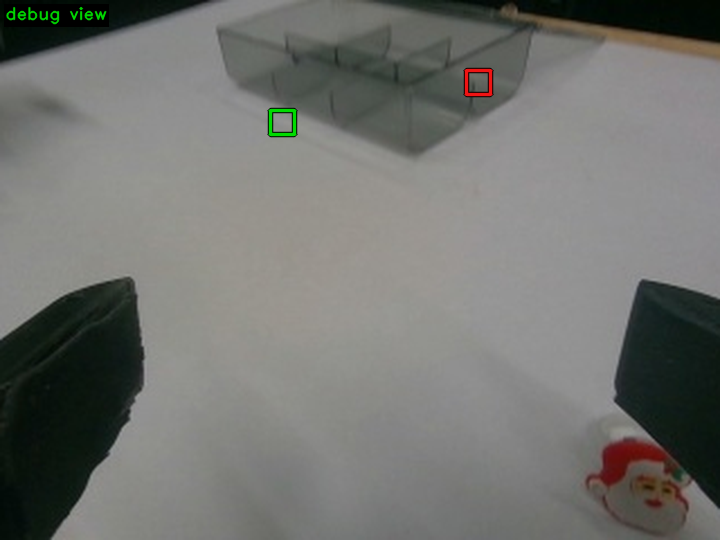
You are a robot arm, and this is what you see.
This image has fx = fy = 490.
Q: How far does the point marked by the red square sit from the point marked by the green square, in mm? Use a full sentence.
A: In the real scene, the point marked by the green square and the point marked by the red square are separated by 128 mm, point to point.
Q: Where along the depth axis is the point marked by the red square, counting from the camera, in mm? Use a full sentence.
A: The scene depth at the point marked by the red square is 298 mm.
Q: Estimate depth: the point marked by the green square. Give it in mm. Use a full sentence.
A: The scene depth at the point marked by the green square is 329 mm.
